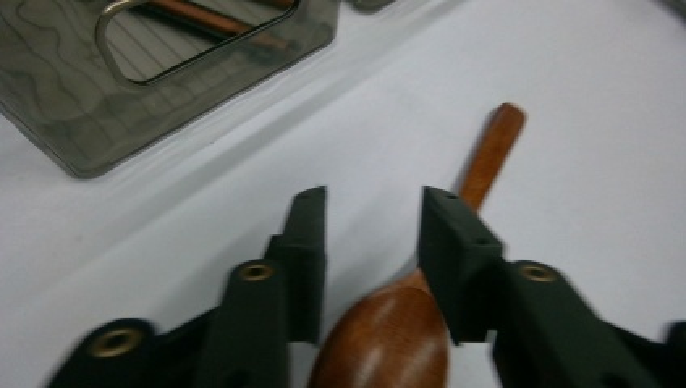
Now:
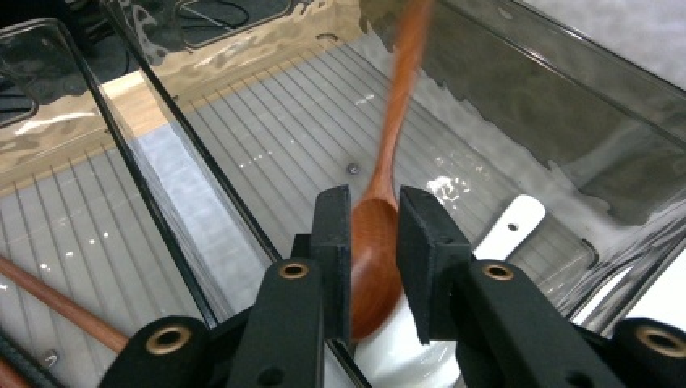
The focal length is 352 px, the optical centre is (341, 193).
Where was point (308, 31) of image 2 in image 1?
out of view
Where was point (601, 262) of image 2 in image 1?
out of view
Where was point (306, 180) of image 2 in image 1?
out of view
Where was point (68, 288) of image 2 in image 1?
out of view
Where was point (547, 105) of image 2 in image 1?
out of view
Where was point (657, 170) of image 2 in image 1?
out of view
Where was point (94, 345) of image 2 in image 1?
out of view
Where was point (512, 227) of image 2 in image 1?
out of view
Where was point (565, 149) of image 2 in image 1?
out of view
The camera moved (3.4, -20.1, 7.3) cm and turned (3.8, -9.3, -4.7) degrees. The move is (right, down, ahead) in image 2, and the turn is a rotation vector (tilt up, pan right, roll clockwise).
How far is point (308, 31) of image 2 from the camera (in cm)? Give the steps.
Match in image 1: out of view, so can't triangulate
Depth ≈ 27.4 cm
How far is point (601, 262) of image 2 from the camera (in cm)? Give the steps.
Match in image 1: out of view, so can't triangulate
Depth ≈ 18.8 cm
